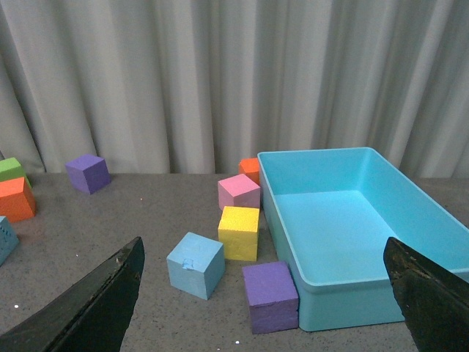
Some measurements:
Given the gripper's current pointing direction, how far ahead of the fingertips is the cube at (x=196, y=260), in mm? ~212mm
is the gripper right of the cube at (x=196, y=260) yes
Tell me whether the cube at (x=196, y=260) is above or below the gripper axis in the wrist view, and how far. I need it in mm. down by 224mm
